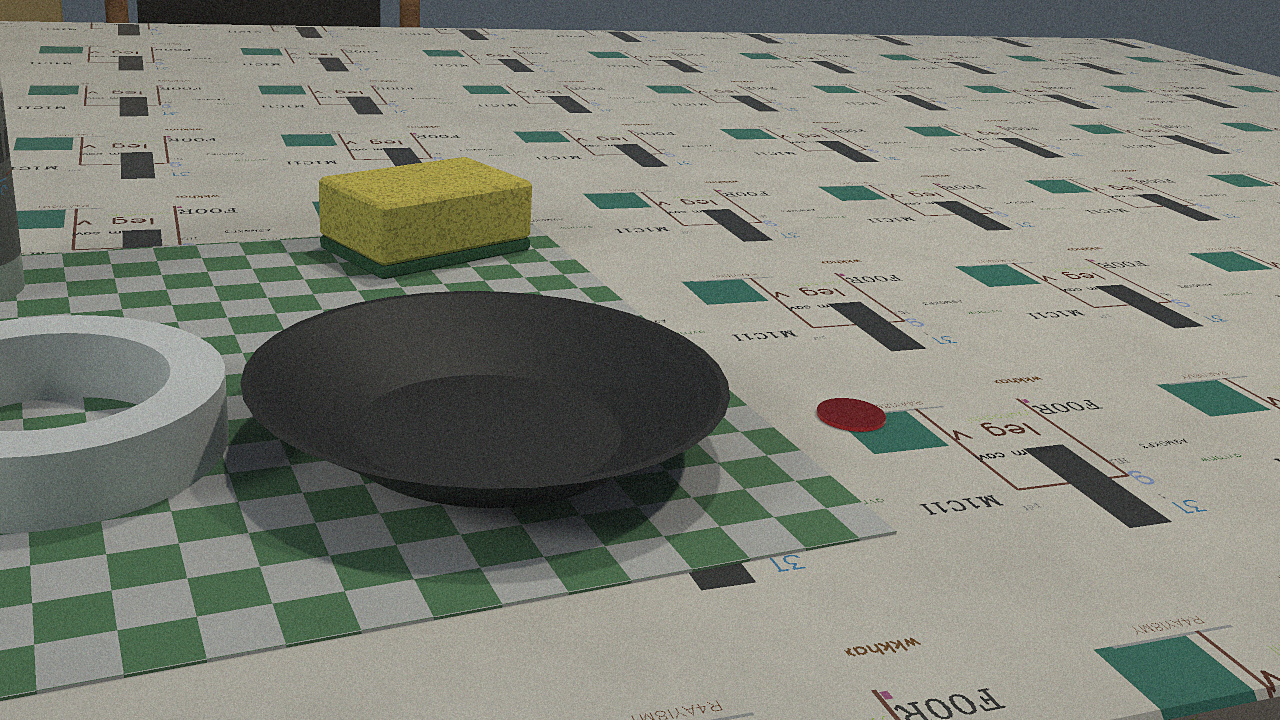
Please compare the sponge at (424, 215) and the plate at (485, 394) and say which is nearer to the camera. the plate
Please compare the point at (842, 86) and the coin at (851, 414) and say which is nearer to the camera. the coin at (851, 414)
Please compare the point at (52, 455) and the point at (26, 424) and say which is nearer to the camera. the point at (52, 455)
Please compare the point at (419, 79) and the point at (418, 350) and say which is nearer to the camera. the point at (418, 350)
